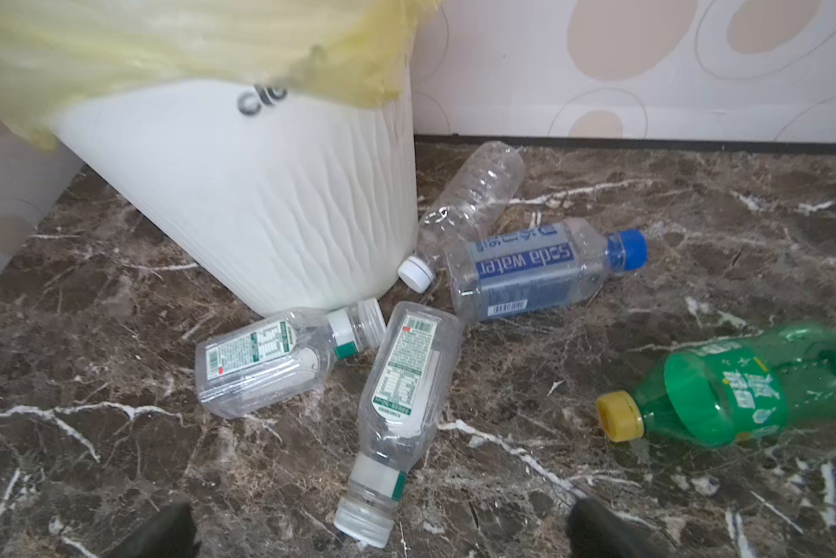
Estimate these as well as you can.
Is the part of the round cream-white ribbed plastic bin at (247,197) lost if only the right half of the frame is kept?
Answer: Yes.
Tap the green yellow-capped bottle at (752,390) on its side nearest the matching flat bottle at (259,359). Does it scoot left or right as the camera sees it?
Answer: Right.
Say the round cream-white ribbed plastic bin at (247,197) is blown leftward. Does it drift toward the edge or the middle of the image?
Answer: The edge.
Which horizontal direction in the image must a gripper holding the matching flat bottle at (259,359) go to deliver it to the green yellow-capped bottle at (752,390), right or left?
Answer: Right.
